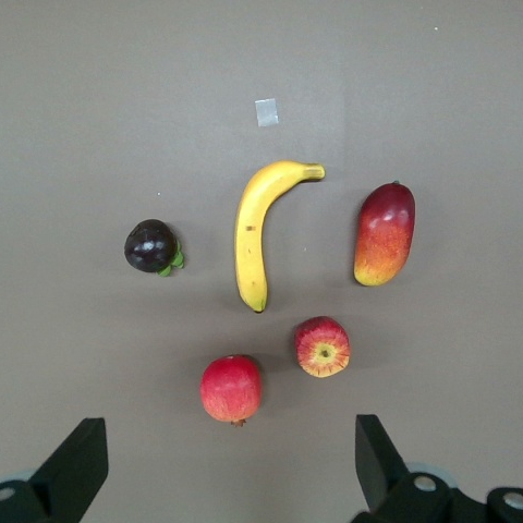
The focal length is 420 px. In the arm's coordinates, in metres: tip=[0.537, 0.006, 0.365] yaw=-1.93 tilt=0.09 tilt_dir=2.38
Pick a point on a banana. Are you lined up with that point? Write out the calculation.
Banana: at (277, 177)
Where the gripper would land: (262, 269)
Gap right in the image ≈ 0.020 m
Gap up in the image ≈ 0.106 m
Image right, in the arm's axes = (cos(yaw), sin(yaw)) = (cos(-1.93), sin(-1.93)) = (-0.352, -0.936)
Image up, in the arm's axes = (-sin(yaw), cos(yaw)) = (0.936, -0.352)
Move = gap right * image right + gap up * image up = 0.020 * (-0.352, -0.936) + 0.106 * (0.936, -0.352) = (0.092, -0.056) m
Target = tip + move = (0.537, 0.006) + (0.092, -0.056) = (0.629, -0.050) m
Distance to move = sqrt(0.092^2 + (-0.056)^2) = 0.108 m
Lined up (within 0.02 m)? 0.108 >= 0.02, so no
